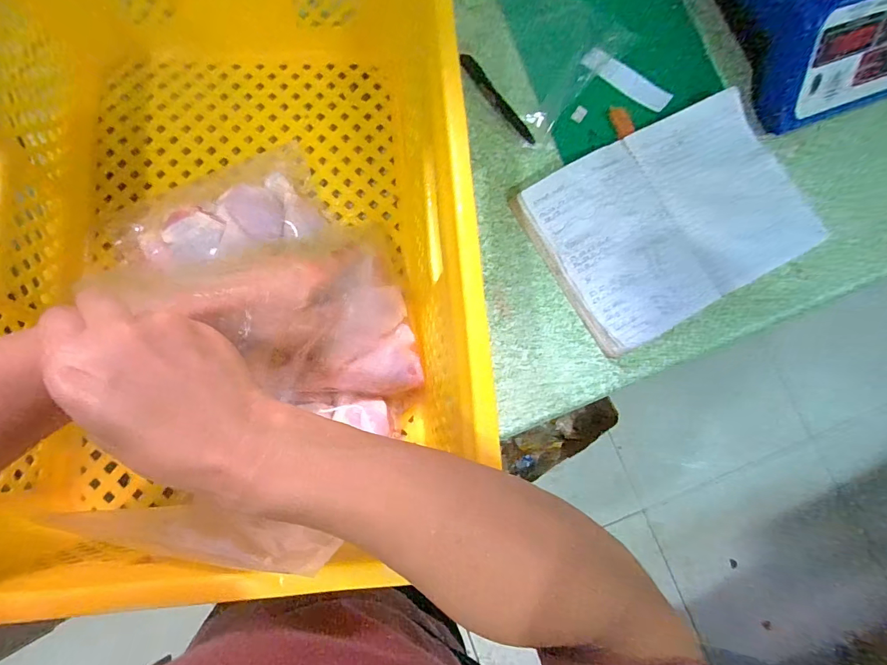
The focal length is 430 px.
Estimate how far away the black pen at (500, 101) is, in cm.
48.0
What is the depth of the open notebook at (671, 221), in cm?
45.7
